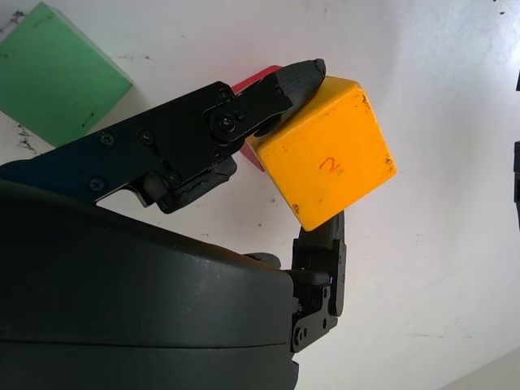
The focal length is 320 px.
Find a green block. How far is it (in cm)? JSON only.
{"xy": [53, 72], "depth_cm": 14.0}
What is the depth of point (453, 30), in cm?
27.6
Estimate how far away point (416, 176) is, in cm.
33.9
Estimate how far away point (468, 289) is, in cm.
50.2
